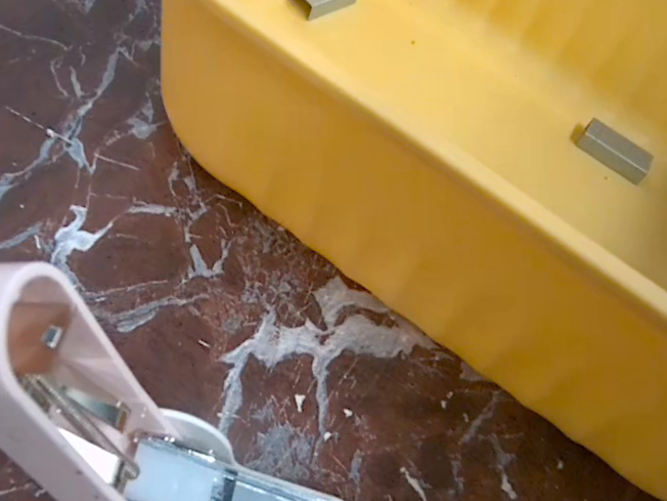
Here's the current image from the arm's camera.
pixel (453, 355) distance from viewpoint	211 mm
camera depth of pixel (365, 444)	184 mm
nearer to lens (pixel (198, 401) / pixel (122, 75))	pixel (198, 401)
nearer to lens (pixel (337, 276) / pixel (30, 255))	pixel (30, 255)
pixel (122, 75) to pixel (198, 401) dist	115 mm
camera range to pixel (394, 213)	177 mm
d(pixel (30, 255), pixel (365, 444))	104 mm
